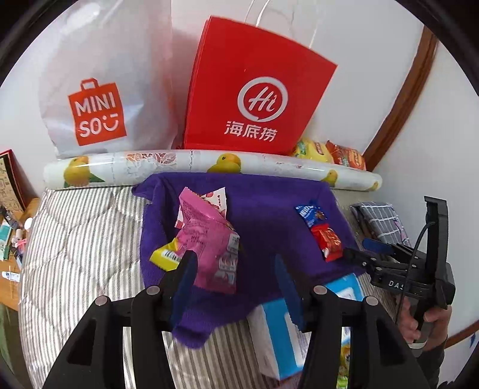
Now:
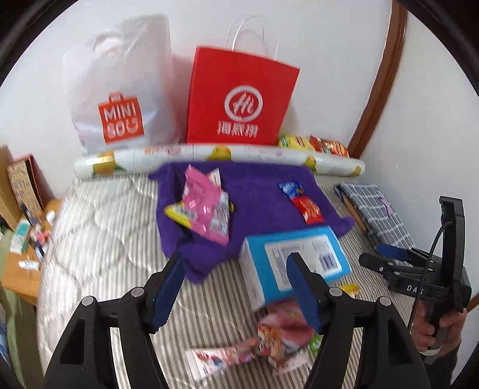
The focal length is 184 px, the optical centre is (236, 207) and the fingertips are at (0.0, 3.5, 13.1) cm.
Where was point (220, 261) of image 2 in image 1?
[225, 322]
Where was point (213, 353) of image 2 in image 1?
out of view
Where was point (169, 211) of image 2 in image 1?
[157, 255]
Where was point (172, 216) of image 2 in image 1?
[160, 264]
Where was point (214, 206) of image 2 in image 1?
[219, 253]
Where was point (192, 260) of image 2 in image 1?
[189, 324]
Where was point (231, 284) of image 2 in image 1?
[238, 347]
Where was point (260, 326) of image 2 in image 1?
out of view
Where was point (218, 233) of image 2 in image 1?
[223, 284]
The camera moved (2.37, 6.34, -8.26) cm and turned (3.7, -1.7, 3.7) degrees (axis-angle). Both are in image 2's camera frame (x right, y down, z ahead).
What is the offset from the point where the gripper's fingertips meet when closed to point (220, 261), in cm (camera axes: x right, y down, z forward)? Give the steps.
In image 1: (225, 322)
Lens distortion: too large to triangulate
Estimated depth ≈ 25.1 cm
Right of the camera = (x − centre x) × depth / focal length = (220 − 236) × 25.1 / 184 = -2.2 cm
Down from the camera = (y − centre y) × depth / focal length = (261 − 207) × 25.1 / 184 = 7.4 cm
Offset = (right, down, depth) − fingertips = (-2.2, 7.4, 25.1) − (0.0, 3.5, 13.1) = (-2.2, 3.9, 12.0) cm
Would closing now pinch that exact spot? no
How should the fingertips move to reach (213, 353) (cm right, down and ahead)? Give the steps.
In image 1: out of view, so can't triangulate
Estimated depth ≈ 15.9 cm
Right of the camera ≈ -2.6 cm
Down from the camera ≈ 16.5 cm
Offset = (right, down, depth) − fingertips = (-2.6, 16.5, 15.9) − (0.0, 3.5, 13.1) = (-2.6, 13.0, 2.8) cm
Would closing now pinch that exact spot? no
